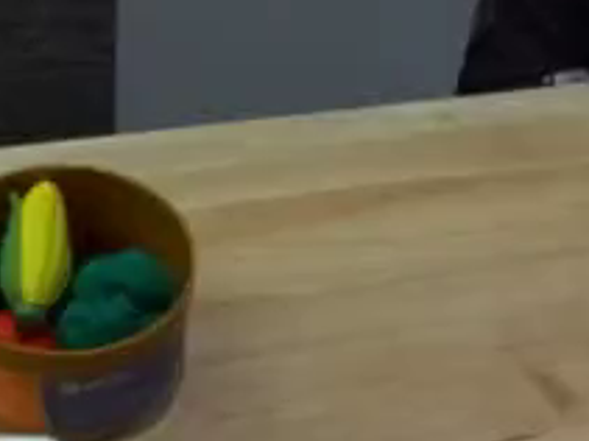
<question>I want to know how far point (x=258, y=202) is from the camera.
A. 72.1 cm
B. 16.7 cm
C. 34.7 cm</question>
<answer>A. 72.1 cm</answer>
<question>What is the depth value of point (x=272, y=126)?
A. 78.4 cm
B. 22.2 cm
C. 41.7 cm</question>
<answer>A. 78.4 cm</answer>
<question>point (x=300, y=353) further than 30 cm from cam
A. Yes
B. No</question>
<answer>A. Yes</answer>
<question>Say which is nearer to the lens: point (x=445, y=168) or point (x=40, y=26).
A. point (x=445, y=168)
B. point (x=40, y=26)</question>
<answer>A. point (x=445, y=168)</answer>
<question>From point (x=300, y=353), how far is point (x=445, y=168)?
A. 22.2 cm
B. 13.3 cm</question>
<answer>A. 22.2 cm</answer>
